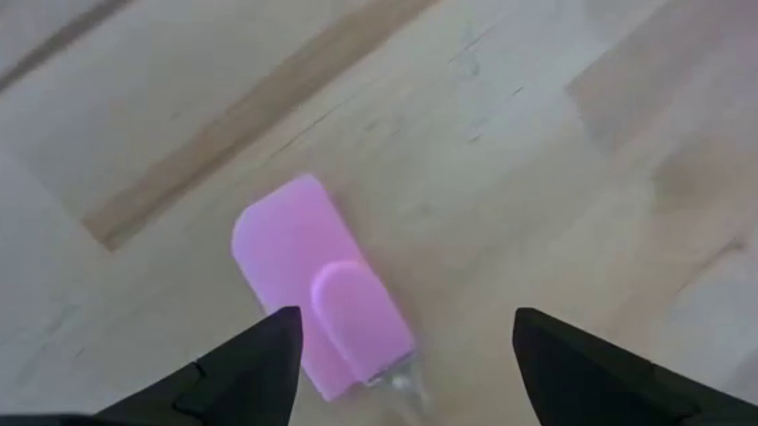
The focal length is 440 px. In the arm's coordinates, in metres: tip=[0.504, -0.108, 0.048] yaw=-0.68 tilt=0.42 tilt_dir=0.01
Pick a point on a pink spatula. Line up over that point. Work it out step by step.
Pink spatula: at (319, 278)
Where the gripper would land: (380, 307)
Error right in the picture: about -0.018 m
Error up in the picture: about 0.010 m
Picture right, in the arm's axes = (cos(yaw), sin(yaw)) = (cos(-0.68), sin(-0.68)) = (0.778, -0.629)
Picture up, in the arm's axes = (-sin(yaw), cos(yaw)) = (0.629, 0.778)
Move = error right * picture right + error up * picture up = -0.018 * (0.778, -0.629) + 0.010 * (0.629, 0.778) = (-0.008, 0.019) m
Goal = tip + move = (0.504, -0.108) + (-0.008, 0.019) = (0.496, -0.089) m
Distance to move = sqrt((-0.008)^2 + 0.019^2) = 0.021 m
Lined up to begin with (within 0.02 m)? 0.021 >= 0.02, so no
